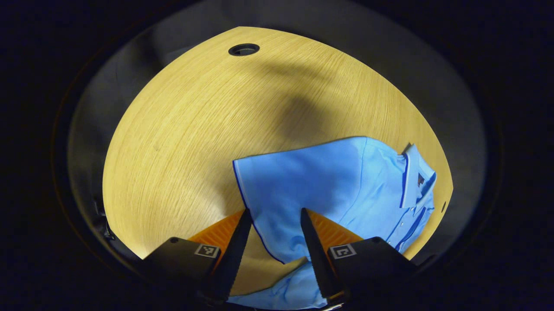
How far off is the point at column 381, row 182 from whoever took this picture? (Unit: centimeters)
13.9
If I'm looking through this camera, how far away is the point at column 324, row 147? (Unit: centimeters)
14.3
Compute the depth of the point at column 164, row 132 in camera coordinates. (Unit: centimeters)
13.4
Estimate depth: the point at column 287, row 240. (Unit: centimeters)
13.1
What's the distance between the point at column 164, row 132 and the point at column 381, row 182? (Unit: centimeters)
29.0
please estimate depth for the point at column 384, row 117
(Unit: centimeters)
15.7
